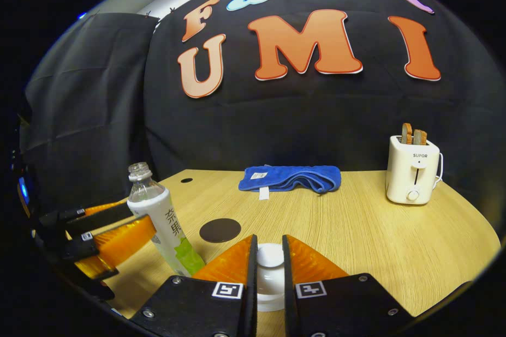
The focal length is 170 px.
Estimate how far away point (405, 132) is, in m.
0.327
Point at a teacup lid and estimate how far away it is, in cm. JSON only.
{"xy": [270, 278], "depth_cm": 9.1}
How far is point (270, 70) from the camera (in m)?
0.490
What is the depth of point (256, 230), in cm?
31.6
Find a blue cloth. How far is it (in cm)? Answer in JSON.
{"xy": [290, 178], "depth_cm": 48.0}
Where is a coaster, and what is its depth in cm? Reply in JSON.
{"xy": [220, 229], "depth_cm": 32.4}
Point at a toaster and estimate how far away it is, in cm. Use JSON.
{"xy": [412, 175], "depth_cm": 25.8}
